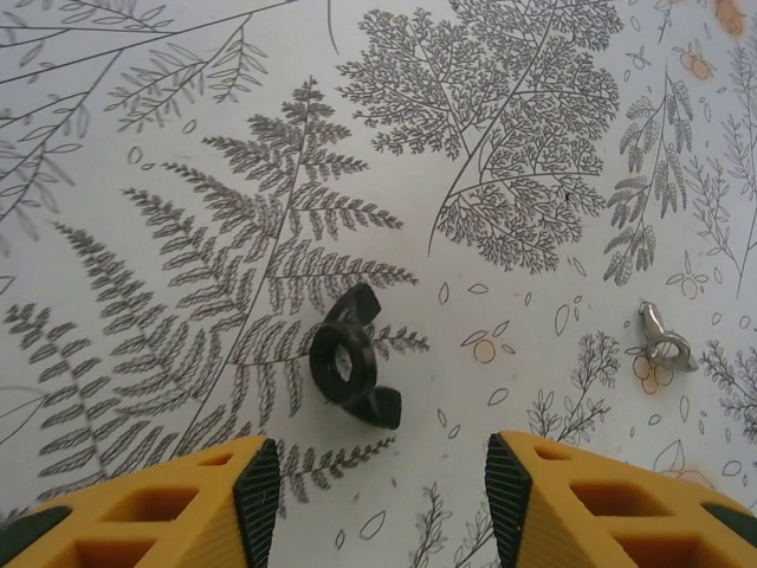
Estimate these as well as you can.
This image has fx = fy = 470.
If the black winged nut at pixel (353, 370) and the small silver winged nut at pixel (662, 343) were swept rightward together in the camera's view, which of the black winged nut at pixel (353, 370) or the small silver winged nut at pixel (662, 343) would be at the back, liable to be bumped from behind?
the black winged nut
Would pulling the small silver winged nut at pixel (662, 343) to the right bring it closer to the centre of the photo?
no
